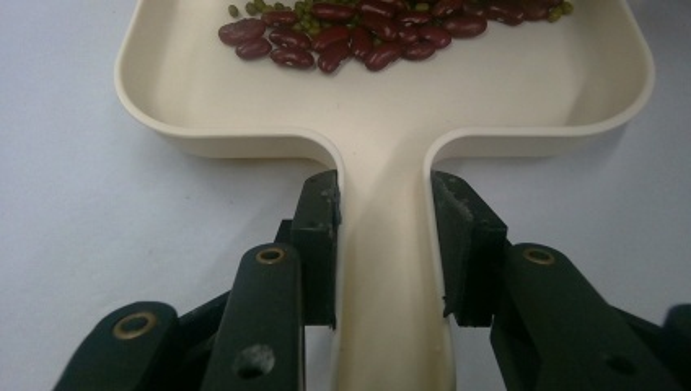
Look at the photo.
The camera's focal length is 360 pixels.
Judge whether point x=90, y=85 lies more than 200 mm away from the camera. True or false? False
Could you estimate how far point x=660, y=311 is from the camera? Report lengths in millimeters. 105
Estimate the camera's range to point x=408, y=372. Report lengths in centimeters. 8.3
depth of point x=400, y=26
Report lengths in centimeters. 12.9
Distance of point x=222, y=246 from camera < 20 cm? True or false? True
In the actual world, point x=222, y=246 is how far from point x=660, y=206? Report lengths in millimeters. 146
